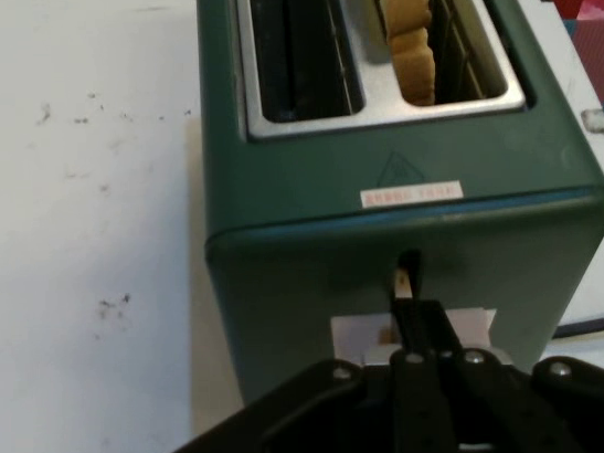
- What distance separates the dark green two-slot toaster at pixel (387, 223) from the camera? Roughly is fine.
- roughly 20 cm
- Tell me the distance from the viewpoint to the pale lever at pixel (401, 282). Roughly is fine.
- roughly 21 cm
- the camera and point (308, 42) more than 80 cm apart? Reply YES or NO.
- NO
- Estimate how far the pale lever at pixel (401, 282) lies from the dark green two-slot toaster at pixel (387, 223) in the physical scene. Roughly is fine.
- roughly 2 cm
